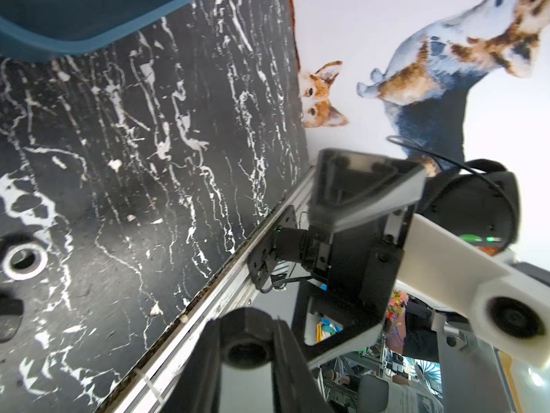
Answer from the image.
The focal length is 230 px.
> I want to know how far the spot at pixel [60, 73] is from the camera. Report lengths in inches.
6.3 inches
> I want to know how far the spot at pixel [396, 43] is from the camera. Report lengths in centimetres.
49.7 centimetres
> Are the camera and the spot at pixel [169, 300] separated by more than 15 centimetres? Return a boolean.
True
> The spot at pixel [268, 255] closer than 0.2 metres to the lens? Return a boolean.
False
